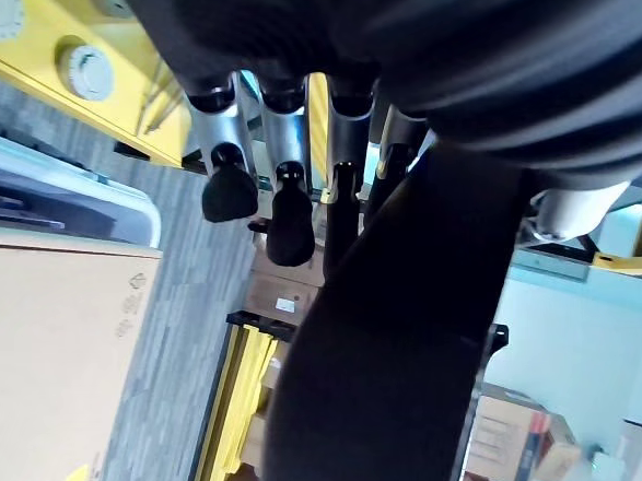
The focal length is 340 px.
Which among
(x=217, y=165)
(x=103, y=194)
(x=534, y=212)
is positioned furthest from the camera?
(x=103, y=194)

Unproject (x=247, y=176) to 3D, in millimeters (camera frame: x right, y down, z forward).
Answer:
(-25, -22, 120)

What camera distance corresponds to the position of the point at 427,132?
0.108 m

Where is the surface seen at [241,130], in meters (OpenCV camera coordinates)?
(-0.027, -0.036, 0.117)

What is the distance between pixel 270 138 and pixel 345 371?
0.086m

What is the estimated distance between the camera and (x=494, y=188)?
0.081 meters

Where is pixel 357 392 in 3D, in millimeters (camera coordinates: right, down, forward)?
(7, 30, 65)

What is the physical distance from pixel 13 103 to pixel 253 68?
951 millimetres

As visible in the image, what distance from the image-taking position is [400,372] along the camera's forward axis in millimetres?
64

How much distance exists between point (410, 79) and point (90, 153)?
106.3 cm

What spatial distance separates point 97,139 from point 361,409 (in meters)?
1.078

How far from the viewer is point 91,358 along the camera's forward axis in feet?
1.123

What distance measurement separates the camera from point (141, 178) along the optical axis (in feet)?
3.504

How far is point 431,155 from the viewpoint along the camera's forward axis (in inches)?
3.45

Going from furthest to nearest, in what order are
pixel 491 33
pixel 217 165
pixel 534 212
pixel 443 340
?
pixel 217 165 > pixel 534 212 > pixel 443 340 > pixel 491 33

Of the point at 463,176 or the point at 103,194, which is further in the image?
the point at 103,194

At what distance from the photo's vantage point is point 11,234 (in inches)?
9.80

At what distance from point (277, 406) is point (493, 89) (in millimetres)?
71

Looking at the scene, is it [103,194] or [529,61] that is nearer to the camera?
[529,61]

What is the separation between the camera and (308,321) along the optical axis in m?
0.076

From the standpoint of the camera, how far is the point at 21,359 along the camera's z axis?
265 mm

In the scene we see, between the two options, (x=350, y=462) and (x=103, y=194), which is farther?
(x=103, y=194)

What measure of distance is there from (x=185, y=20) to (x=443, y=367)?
0.081 meters
